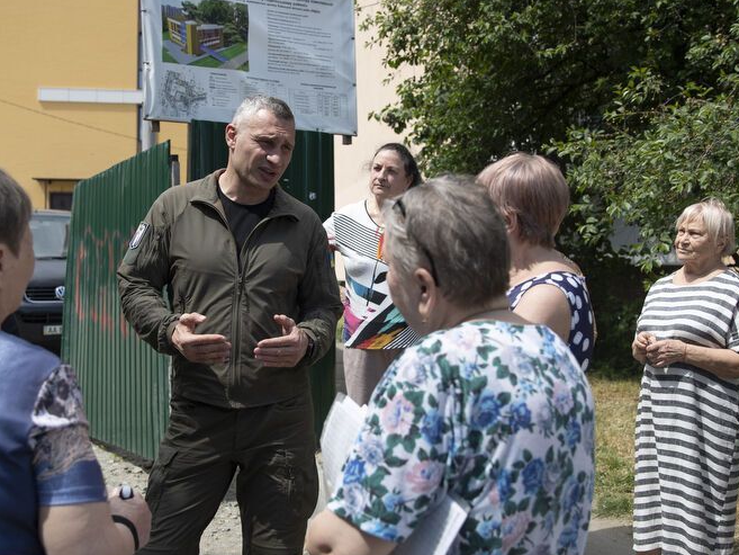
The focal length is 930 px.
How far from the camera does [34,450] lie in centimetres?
157

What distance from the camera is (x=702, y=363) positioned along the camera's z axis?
4.09 meters

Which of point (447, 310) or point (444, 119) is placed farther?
point (444, 119)

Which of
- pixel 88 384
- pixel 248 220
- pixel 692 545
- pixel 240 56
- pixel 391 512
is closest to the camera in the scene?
pixel 391 512

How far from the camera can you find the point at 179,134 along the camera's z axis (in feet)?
108

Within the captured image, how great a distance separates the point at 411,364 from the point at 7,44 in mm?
38548

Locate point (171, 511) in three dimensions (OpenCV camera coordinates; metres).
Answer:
(-0.66, 0.78, 3.06)

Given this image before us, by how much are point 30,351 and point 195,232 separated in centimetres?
166

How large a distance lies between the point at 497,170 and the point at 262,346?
95 cm

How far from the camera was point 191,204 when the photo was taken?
3.29m

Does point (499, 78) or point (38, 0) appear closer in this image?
point (499, 78)

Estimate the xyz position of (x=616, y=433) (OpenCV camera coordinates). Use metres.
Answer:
(2.04, 1.29, 7.70)

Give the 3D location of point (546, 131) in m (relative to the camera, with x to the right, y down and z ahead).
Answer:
(2.12, -1.76, 11.33)

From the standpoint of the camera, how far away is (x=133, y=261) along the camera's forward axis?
3310 mm

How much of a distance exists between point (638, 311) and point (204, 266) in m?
8.58

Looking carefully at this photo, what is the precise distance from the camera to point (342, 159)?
74.3 feet

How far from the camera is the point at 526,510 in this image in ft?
5.69

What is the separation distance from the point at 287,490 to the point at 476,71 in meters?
8.08

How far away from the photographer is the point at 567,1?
31.3 ft

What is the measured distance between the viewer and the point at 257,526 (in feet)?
10.5

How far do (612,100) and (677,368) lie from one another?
5675mm

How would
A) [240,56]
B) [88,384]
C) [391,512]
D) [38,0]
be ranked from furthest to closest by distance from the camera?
[38,0]
[88,384]
[240,56]
[391,512]

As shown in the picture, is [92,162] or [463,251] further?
[92,162]
